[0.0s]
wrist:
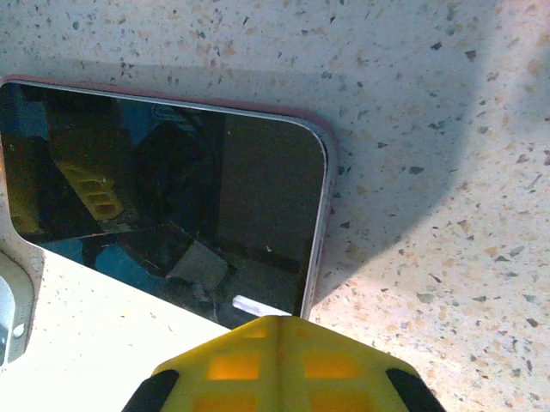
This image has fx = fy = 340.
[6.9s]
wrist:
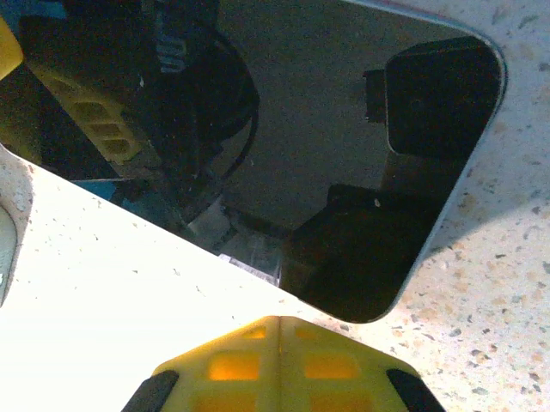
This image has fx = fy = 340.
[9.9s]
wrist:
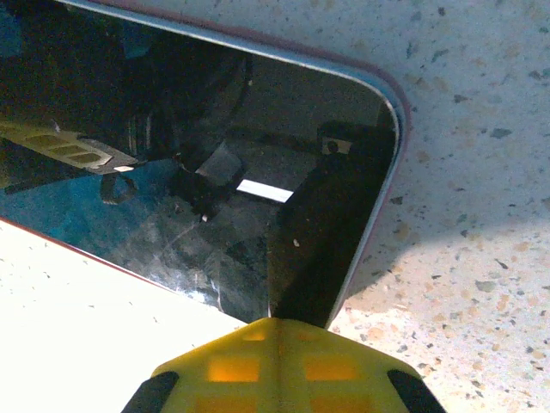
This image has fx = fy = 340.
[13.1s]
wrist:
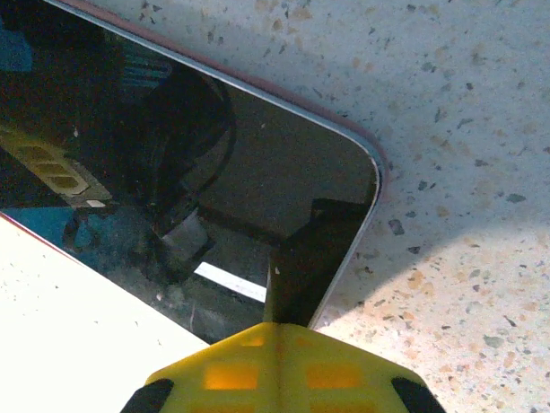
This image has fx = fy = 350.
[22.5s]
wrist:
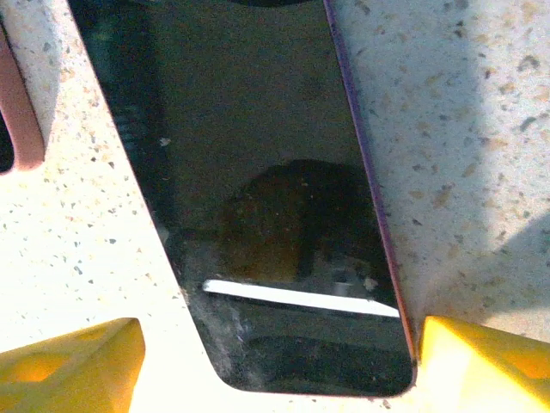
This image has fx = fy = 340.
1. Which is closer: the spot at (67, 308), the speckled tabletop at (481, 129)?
The speckled tabletop at (481, 129)
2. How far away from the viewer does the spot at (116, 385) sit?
Around 80 mm
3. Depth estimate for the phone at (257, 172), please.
Around 91 mm
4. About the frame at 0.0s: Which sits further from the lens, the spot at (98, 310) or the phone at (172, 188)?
The spot at (98, 310)
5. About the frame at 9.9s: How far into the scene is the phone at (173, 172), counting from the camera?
Around 93 mm
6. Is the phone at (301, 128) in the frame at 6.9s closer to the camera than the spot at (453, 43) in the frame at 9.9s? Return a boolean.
False
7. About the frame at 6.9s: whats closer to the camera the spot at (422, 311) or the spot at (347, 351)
The spot at (347, 351)
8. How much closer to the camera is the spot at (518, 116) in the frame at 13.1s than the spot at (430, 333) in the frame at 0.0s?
24 mm
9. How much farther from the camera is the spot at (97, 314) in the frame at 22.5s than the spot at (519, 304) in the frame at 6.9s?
60 mm
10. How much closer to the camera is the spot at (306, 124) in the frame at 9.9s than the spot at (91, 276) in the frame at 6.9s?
66 mm
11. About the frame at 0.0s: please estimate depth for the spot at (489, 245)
Around 91 mm
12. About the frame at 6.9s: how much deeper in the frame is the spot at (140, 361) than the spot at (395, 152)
Around 62 mm
